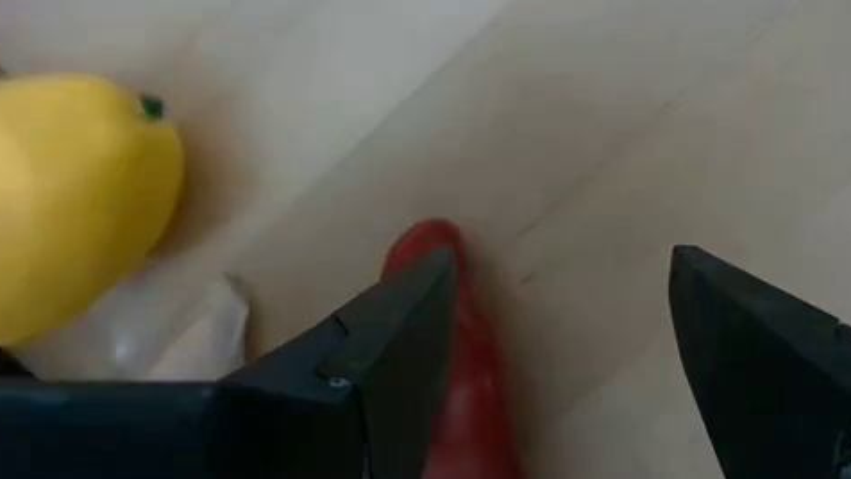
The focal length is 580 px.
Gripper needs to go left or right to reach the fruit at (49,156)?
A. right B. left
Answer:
B
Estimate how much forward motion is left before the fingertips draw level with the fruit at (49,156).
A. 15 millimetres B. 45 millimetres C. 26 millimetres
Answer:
A
